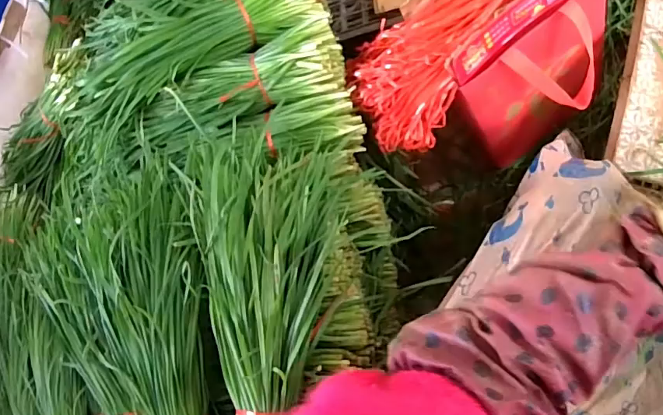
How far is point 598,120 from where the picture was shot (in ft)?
2.747

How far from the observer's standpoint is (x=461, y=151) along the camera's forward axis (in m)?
1.021

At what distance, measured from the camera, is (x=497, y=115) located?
0.691 meters

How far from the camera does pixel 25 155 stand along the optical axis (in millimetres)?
848

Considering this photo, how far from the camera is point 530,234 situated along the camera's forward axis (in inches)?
17.64

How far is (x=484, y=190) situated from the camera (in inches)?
36.59

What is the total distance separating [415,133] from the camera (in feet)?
1.981

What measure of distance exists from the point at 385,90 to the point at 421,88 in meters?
0.047

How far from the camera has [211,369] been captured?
0.624 metres

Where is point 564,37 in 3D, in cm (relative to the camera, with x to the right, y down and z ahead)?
(34.0, -25.4, 61.6)

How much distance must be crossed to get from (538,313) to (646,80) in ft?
1.767

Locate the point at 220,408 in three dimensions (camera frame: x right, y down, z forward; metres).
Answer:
(-0.161, 0.269, 0.596)

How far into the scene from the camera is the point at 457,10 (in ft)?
1.904

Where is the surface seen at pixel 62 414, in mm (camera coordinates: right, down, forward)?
(-442, 324, 614)
